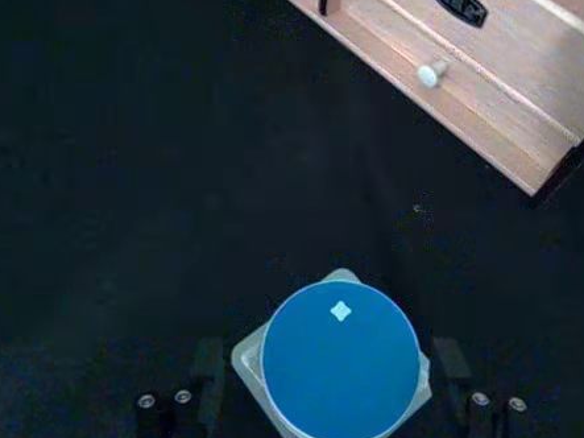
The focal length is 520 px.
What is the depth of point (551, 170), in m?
0.244
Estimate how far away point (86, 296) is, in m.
0.235
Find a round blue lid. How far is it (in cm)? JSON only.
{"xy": [340, 346], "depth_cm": 17.2}
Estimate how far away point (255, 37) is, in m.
0.315
